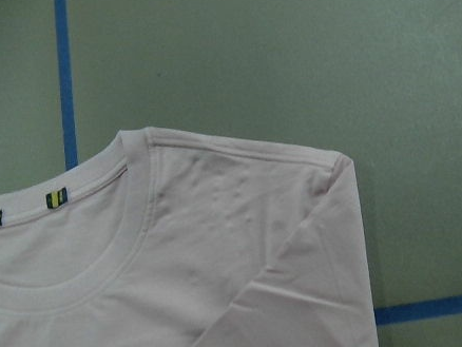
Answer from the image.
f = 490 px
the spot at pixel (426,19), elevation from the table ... 0.0 cm
